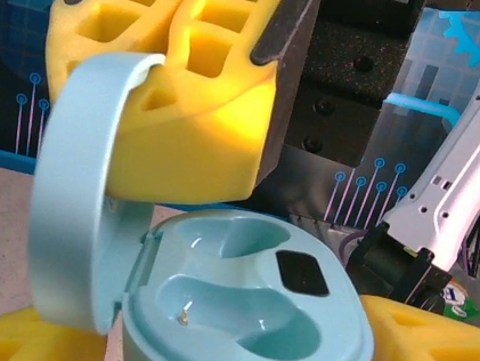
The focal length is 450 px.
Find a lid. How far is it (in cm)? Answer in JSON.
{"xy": [78, 215], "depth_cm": 5.1}
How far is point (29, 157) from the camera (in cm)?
75.1
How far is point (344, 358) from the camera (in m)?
0.06
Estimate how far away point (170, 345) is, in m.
0.06
